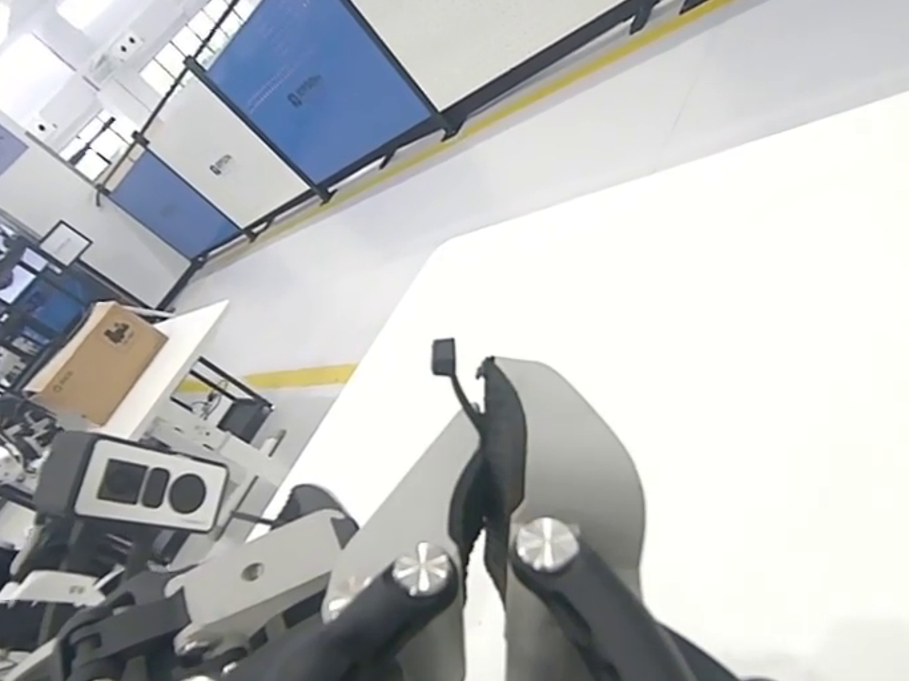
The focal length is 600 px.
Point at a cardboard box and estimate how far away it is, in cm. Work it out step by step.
Position in the image: (95, 369)
Edge pixels: (58, 414), (135, 311)
Size in the image = √((135 - 58)² + (414 - 311)²) = 129 px
Physical size ≈ 31.4 cm
Distance from the camera = focal length × physical size / size in the image = 600 × 31.4 / 129 = 146.0 cm
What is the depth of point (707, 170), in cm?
46.0
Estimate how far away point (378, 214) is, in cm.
318.8
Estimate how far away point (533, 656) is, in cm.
8.9
